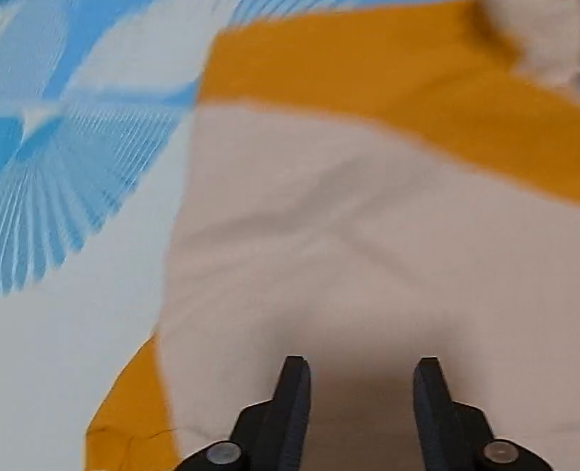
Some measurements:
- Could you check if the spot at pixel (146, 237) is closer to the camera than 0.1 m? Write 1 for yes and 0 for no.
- 0
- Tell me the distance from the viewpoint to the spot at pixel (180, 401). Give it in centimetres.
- In this image, the depth of the spot at pixel (180, 401) is roughly 17.6 cm.
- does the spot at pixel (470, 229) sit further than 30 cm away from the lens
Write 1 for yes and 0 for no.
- 0
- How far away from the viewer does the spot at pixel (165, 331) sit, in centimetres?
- The spot at pixel (165, 331) has a depth from the camera of 19.1 cm.
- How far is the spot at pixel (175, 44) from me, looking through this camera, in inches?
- The range from the camera to the spot at pixel (175, 44) is 12.0 in.
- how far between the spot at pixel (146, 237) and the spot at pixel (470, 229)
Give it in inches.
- From the spot at pixel (146, 237) to the spot at pixel (470, 229) it is 6.9 in.
